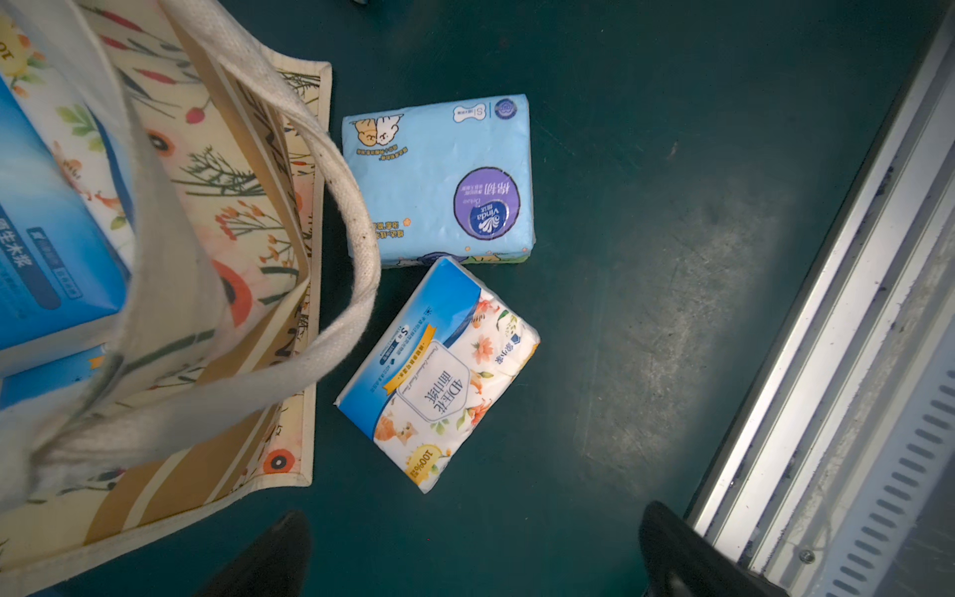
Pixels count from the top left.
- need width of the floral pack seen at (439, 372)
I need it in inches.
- approximately 3.3 inches
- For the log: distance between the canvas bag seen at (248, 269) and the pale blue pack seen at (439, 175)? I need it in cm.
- approximately 13.7 centimeters
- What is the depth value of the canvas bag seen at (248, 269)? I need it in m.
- approximately 0.144 meters
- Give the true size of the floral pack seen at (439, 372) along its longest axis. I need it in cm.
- approximately 12.4 centimeters
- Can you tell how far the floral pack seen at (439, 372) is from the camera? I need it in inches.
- approximately 8.6 inches
